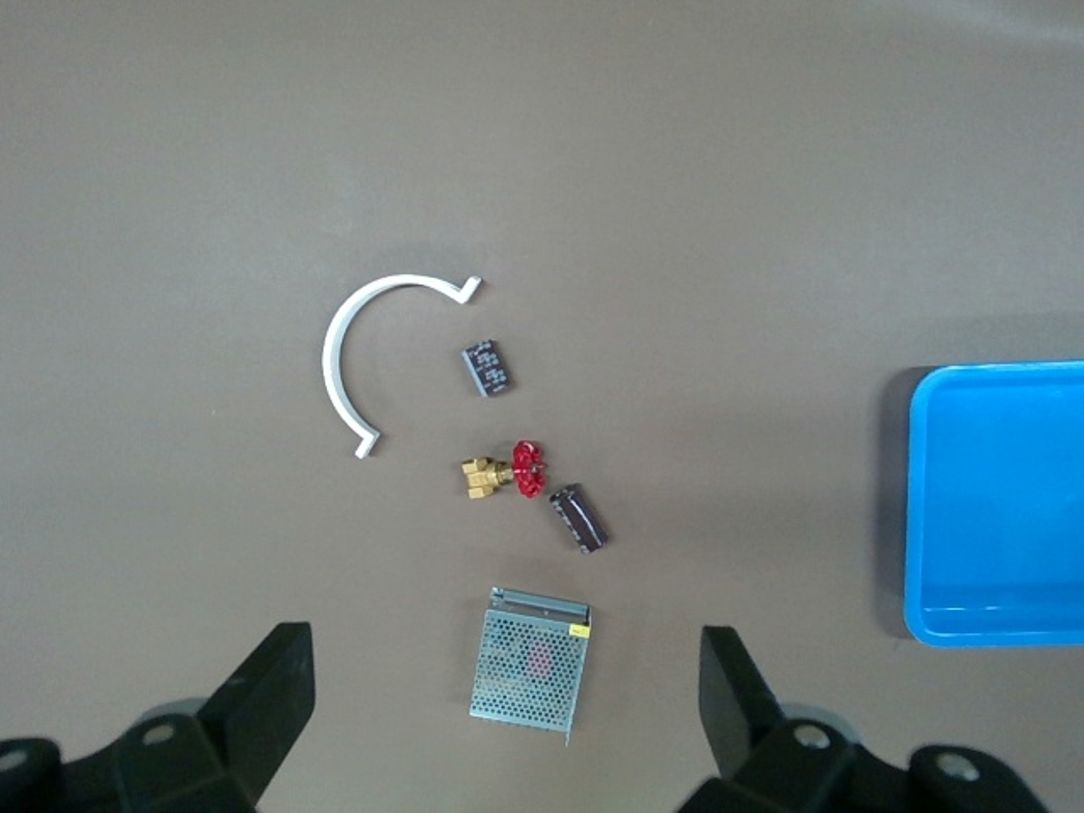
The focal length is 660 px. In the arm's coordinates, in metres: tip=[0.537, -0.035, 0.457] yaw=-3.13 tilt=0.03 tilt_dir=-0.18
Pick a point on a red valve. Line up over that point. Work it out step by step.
Red valve: at (529, 466)
Going straight down, the gripper lands at: (551, 438)
Error right in the picture ≈ -0.019 m
Error up in the picture ≈ -0.020 m
Picture right, in the arm's axes = (cos(yaw), sin(yaw)) = (cos(-3.13), sin(-3.13)) = (-1.000, -0.012)
Picture up, in the arm's axes = (-sin(yaw), cos(yaw)) = (0.012, -1.000)
Move = error right × picture right + error up × picture up = -0.019 × (-1.000, -0.012) + (-0.020) × (0.012, -1.000) = (0.019, 0.020) m
New position = tip + move = (0.537, -0.035) + (0.019, 0.020) = (0.556, -0.015) m
Distance to move = √(0.019² + 0.020²) = 0.028 m
Lined up before the move (within 0.02 m)? 0.028 ≥ 0.02, so no
